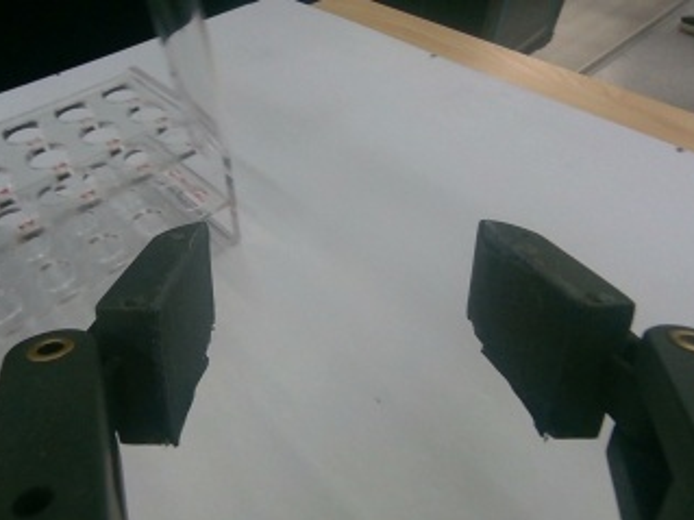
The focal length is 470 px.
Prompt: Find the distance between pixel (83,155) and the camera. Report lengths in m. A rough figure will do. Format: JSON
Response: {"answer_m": 0.19}

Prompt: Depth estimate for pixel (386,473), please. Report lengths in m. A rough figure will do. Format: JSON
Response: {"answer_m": 0.18}

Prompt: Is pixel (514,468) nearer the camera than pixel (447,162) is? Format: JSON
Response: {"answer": true}

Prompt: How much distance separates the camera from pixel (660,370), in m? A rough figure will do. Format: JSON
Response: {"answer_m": 0.07}

